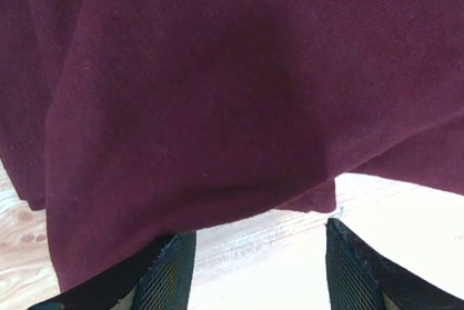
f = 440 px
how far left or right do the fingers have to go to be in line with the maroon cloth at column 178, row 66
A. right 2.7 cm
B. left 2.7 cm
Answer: B
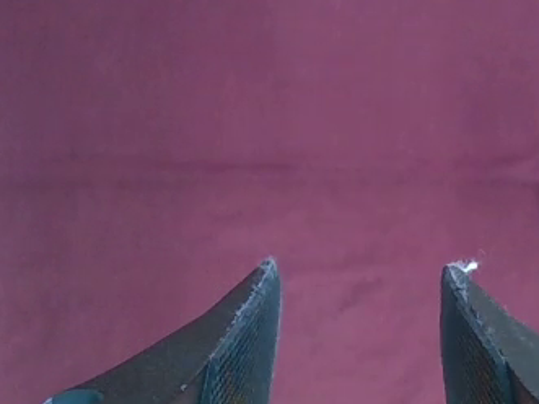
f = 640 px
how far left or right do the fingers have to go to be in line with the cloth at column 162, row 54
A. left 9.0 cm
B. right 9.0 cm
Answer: A
